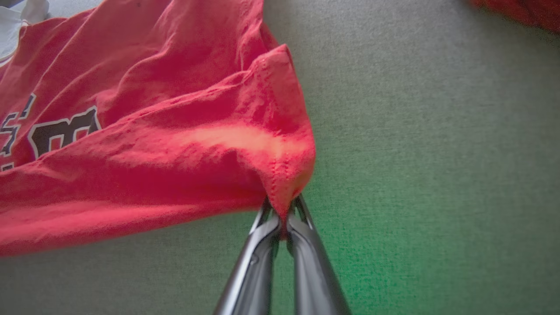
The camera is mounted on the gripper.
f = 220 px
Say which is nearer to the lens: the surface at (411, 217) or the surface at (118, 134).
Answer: Looks like the surface at (411, 217).
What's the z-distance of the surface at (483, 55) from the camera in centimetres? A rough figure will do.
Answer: The surface at (483, 55) sits about 12 cm away.
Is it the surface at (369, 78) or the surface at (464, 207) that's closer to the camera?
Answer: The surface at (464, 207) is closer.
